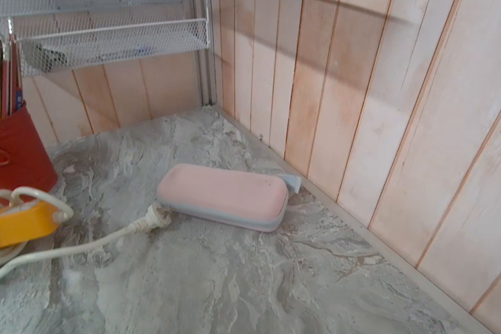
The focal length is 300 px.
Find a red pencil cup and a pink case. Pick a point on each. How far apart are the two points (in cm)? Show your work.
Red pencil cup: pixel (3, 153), depth ~ 38.7 cm
Pink case: pixel (239, 198), depth ~ 38.9 cm
Difference across the image ~ 30.8 cm
Depth difference = 38.9 - 38.7 = 0.2 cm
Total distance = sqrt(difference across the image**2 + depth difference**2) = sqrt(30.8**2 + 0.2**2) = 30.8 cm
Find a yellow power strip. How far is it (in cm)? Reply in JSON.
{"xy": [9, 226], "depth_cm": 32.4}
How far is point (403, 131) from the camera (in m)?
0.349
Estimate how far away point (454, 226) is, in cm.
32.9
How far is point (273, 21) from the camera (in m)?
0.484
